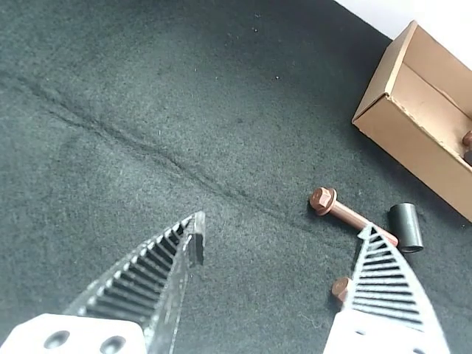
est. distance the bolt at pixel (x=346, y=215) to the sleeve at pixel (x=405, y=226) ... 6.0 cm.
